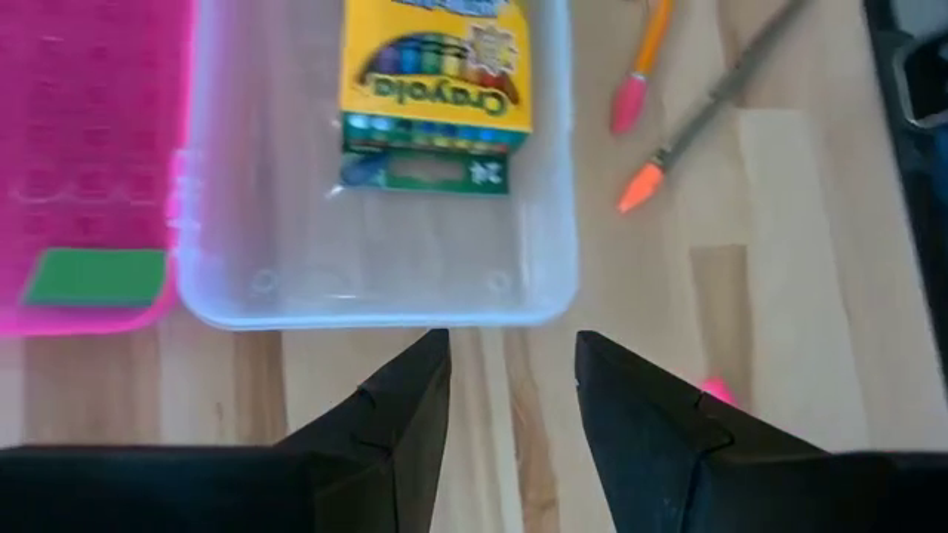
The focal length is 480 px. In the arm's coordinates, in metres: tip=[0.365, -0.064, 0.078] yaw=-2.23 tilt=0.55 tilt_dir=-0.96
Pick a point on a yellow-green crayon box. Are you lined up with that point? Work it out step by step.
Yellow-green crayon box: at (433, 89)
Where the gripper would land: (464, 356)
Error right in the image ≈ -0.017 m
Error up in the image ≈ 0.097 m
Image right, in the arm's axes = (cos(yaw), sin(yaw)) = (cos(-2.23), sin(-2.23)) = (-0.612, -0.790)
Image up, in the arm's axes = (-sin(yaw), cos(yaw)) = (0.790, -0.612)
Move = error right * image right + error up * image up = -0.017 * (-0.612, -0.790) + 0.097 * (0.790, -0.612) = (0.087, -0.046) m
New position = tip + move = (0.365, -0.064) + (0.087, -0.046) = (0.452, -0.110) m
Length of the move = sqrt(0.087^2 + (-0.046)^2) = 0.098 m
Lined up (within 0.02 m)? 0.098 >= 0.02, so no
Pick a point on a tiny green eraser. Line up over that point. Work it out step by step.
Tiny green eraser: at (98, 277)
Where the gripper would land: (464, 356)
Error right in the image ≈ -0.131 m
Error up in the image ≈ 0.027 m
Image right, in the arm's axes = (cos(yaw), sin(yaw)) = (cos(-2.23), sin(-2.23)) = (-0.612, -0.790)
Image up, in the arm's axes = (-sin(yaw), cos(yaw)) = (0.790, -0.612)
Move = error right * image right + error up * image up = -0.131 * (-0.612, -0.790) + 0.027 * (0.790, -0.612) = (0.102, 0.087) m
New position = tip + move = (0.365, -0.064) + (0.102, 0.087) = (0.467, 0.023) m
Length of the move = sqrt(0.102^2 + 0.087^2) = 0.134 m
Lined up to begin with (within 0.02 m)? 0.134 >= 0.02, so no
